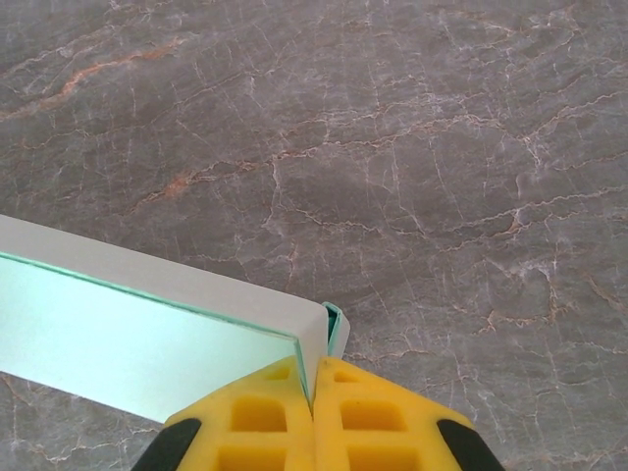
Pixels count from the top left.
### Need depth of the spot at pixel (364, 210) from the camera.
About 217 millimetres from the camera.

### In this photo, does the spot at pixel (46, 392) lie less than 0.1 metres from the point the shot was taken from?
No

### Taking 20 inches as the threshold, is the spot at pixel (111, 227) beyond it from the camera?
No

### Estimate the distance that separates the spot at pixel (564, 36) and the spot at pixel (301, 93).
I'd say 162 millimetres.

